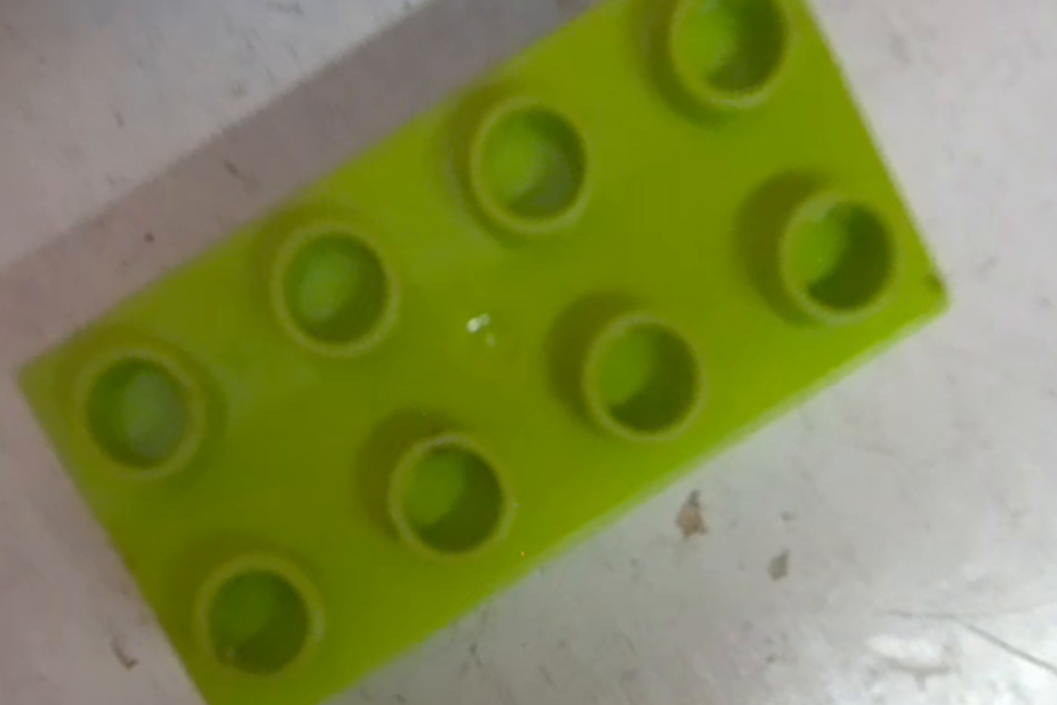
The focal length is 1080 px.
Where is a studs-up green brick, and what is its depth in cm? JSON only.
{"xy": [619, 249], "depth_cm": 8.0}
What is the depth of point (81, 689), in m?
0.100
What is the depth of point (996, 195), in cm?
10.0
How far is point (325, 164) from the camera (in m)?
0.097
